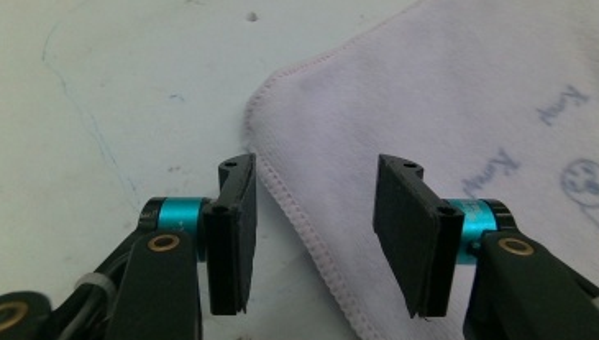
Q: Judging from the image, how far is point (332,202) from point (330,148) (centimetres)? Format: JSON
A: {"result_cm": 2.3}
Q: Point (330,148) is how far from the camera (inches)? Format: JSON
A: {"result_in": 5.6}
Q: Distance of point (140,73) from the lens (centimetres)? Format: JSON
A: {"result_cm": 15.7}
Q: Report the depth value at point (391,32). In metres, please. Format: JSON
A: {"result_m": 0.174}
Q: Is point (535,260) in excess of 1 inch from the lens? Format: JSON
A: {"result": true}
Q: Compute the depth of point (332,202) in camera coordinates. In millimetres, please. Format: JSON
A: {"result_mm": 132}
